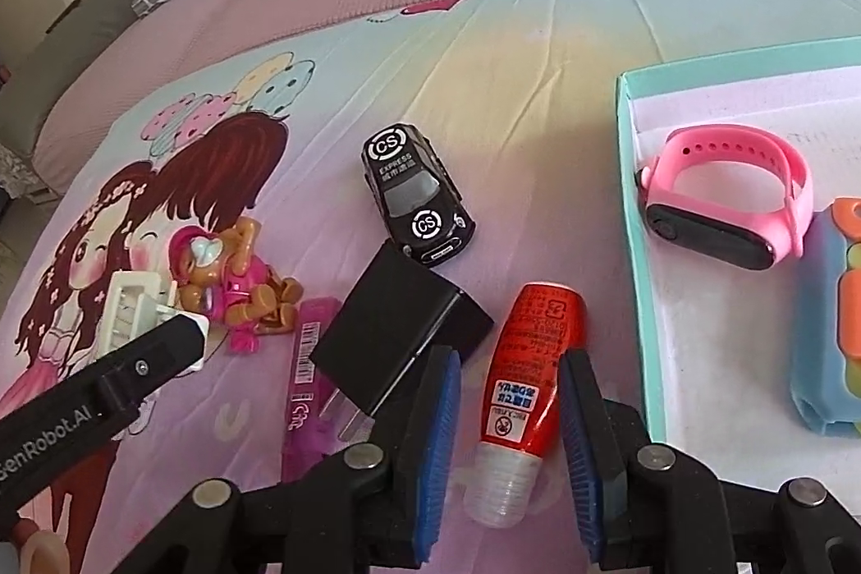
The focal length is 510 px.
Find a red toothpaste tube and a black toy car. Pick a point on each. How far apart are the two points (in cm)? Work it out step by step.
Red toothpaste tube: pixel (518, 422), depth ≈ 13.4 cm
Black toy car: pixel (418, 199), depth ≈ 19.3 cm
Difference across the image ≈ 7.5 cm
Depth difference = 19.3 - 13.4 = 5.9 cm
Straight-line distance = sqrt(difference across the image^2 + depth difference^2) = sqrt(7.5^2 + 5.9^2) = 9.5 cm
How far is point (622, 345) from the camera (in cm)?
15.4
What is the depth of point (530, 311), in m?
0.152
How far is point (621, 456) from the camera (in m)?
0.079
